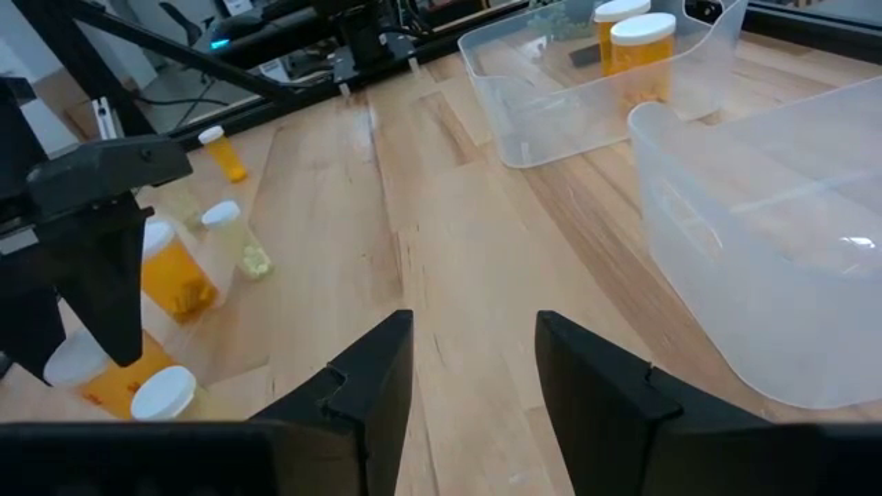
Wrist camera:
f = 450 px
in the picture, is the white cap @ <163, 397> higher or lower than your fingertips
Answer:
Lower
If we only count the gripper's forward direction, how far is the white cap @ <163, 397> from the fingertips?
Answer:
About 62 millimeters
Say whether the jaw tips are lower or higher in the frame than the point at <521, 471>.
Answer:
Higher
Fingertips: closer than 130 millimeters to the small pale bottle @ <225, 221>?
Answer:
No
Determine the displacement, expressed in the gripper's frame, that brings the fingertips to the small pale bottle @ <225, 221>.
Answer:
164 millimeters left, 37 millimeters down, 211 millimeters forward
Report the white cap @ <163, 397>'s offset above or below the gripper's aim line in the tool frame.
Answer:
72 millimeters down
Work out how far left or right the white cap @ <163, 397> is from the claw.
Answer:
130 millimeters left
